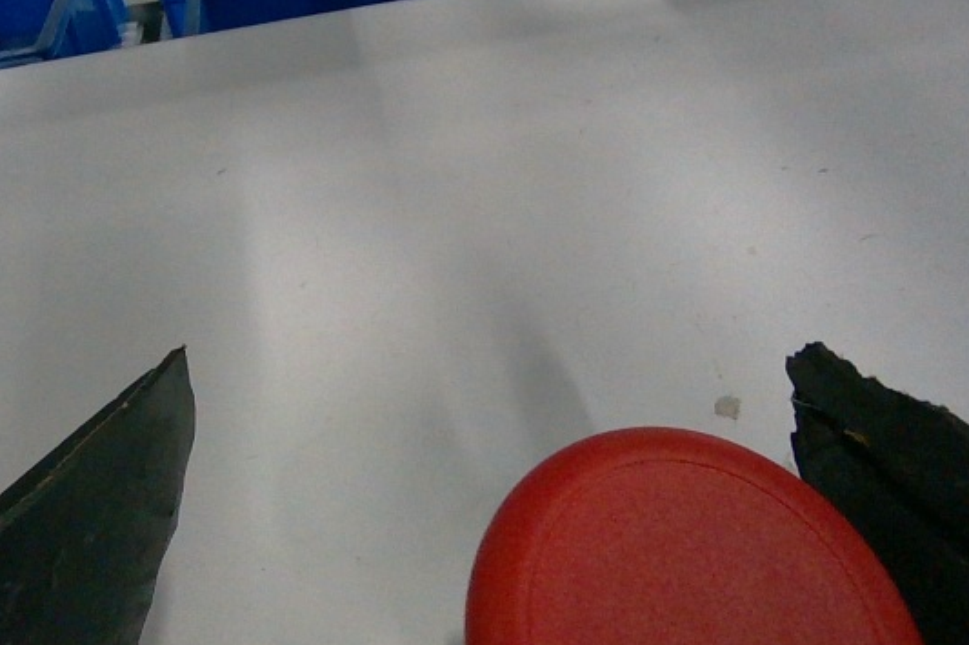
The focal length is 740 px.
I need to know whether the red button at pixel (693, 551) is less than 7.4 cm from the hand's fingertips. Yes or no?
Yes.
